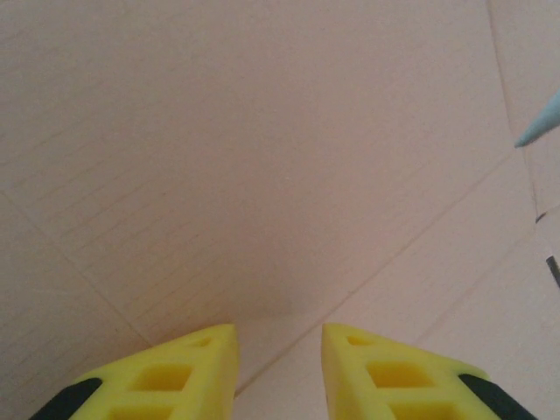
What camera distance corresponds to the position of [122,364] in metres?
0.068

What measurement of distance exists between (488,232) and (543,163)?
4.1 cm

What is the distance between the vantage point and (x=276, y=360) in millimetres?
105

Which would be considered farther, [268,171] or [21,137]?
[268,171]

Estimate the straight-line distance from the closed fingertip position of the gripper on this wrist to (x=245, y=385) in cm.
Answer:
2.1

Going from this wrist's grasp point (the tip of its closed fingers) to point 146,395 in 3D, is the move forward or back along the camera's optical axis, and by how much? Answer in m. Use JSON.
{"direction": "back", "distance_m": 0.035}

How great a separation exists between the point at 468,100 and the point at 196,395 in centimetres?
12.1

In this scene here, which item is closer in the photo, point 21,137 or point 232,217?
point 21,137

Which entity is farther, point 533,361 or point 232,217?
point 533,361

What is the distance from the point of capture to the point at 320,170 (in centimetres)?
9.7

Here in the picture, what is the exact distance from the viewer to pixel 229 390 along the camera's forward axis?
0.270 ft

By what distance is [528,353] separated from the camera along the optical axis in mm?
174

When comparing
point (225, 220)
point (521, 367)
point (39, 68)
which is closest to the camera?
point (39, 68)

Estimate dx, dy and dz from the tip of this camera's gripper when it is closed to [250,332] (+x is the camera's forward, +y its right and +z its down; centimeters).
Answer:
(0.6, -0.8, 0.0)

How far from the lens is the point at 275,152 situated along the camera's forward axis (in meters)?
0.090

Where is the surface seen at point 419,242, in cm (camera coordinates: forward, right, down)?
(12.1, 5.1, 1.1)

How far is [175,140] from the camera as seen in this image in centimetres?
7.9

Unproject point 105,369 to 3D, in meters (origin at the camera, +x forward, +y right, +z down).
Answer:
(0.066, -0.033, 0.031)

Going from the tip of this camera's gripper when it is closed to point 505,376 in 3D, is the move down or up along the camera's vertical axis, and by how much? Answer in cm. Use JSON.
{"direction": "down", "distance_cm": 4.7}

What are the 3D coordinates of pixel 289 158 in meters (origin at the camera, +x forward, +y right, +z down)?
(0.092, 0.004, -0.014)

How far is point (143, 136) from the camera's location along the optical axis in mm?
76

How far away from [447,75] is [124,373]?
0.122m

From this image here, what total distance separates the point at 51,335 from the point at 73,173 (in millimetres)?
37

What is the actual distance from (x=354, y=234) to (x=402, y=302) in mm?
37

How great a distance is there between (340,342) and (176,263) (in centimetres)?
4.3

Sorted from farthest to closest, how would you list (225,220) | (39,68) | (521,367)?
(521,367) > (225,220) > (39,68)

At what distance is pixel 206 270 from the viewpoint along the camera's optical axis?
0.089 meters
